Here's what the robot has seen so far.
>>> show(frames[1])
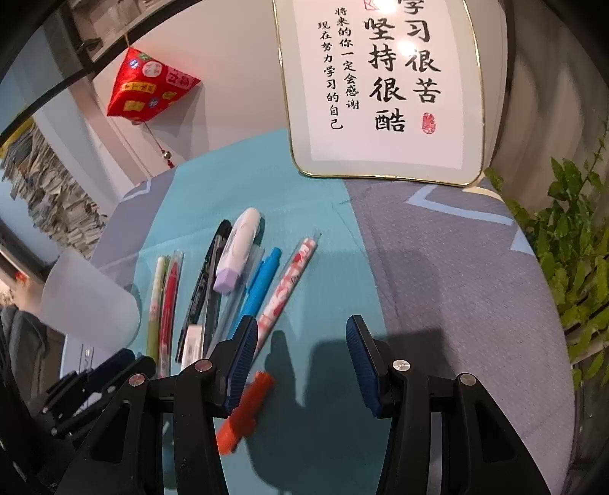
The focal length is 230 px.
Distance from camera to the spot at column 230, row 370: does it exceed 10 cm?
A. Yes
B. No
B.
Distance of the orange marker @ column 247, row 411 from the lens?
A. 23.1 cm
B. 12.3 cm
B.
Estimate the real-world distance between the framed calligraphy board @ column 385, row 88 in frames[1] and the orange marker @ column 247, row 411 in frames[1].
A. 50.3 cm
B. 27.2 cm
B.
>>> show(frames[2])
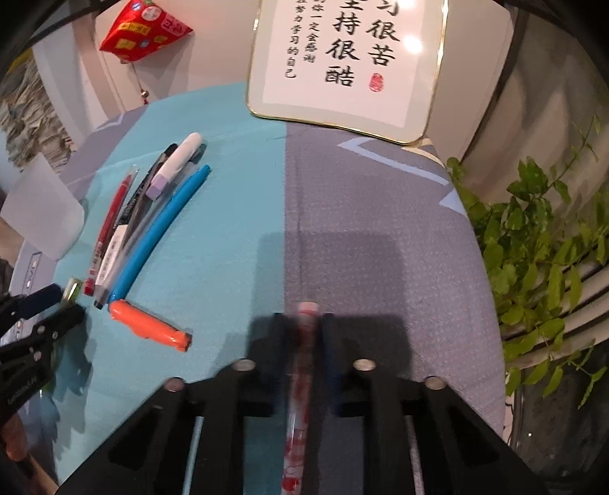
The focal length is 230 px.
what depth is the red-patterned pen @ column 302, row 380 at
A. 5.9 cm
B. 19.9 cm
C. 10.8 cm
C.
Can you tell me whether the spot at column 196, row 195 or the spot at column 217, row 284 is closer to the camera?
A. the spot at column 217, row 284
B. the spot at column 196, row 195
A.
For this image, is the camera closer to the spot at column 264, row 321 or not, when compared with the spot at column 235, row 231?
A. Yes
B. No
A.
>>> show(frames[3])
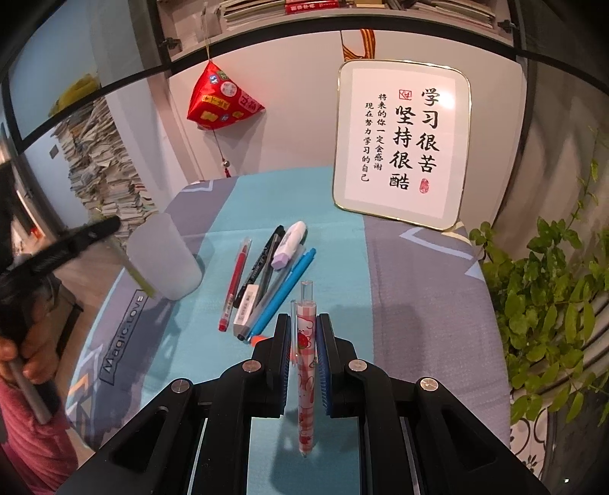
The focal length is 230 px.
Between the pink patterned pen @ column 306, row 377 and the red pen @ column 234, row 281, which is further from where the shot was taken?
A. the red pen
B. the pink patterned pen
A.
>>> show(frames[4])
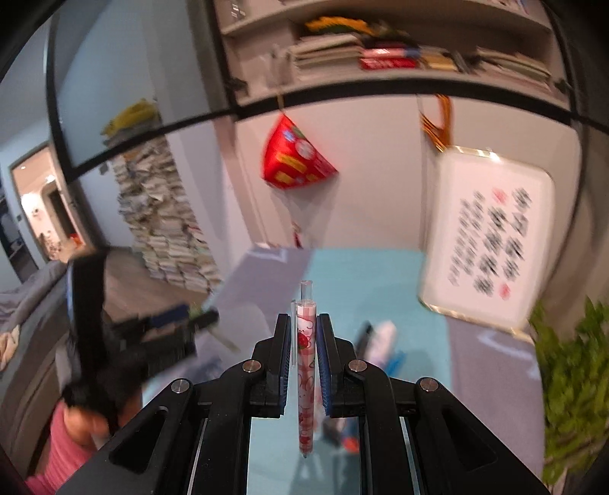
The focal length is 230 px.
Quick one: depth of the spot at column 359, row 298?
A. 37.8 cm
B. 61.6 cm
A.
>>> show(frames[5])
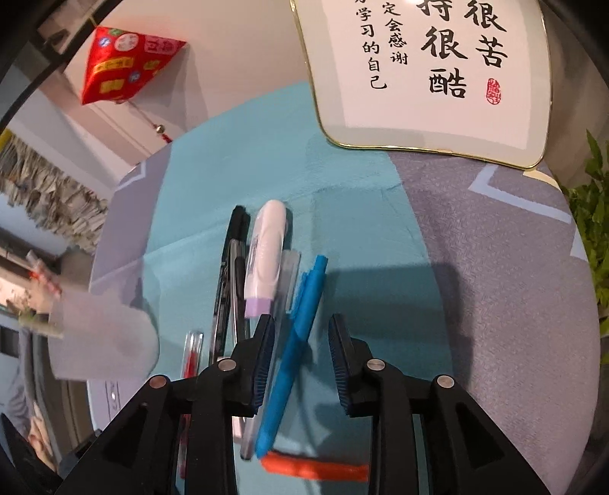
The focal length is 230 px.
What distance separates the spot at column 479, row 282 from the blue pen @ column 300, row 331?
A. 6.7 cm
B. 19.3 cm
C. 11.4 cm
C.
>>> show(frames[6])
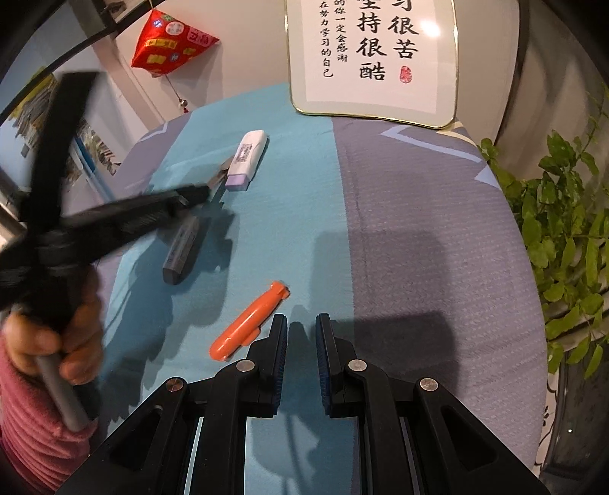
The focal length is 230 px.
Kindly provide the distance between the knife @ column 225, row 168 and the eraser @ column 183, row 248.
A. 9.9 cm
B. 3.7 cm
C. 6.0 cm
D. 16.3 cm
A.
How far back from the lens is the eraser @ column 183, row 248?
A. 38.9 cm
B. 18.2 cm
B.
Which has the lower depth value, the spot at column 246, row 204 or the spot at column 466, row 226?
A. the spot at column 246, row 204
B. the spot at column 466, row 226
B.
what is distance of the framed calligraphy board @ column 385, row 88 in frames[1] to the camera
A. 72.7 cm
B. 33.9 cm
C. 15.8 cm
C.
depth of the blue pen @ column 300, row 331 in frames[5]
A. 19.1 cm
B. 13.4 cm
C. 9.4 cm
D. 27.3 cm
B.
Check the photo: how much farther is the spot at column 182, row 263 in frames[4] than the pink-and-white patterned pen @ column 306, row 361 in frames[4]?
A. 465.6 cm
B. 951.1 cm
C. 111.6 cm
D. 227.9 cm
C.
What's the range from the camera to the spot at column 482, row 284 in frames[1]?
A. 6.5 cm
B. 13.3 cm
B.
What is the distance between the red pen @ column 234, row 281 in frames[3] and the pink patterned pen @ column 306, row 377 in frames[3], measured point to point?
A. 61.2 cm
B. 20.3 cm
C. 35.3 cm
B.
